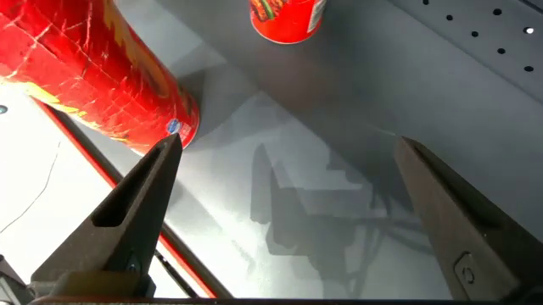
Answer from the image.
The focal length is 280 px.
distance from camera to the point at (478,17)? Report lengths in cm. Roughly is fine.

about 23 cm

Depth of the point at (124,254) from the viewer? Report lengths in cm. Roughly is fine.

about 7 cm

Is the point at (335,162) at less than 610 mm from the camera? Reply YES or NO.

YES

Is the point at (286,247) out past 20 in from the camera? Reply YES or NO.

NO

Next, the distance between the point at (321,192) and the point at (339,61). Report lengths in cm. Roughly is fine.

about 13 cm

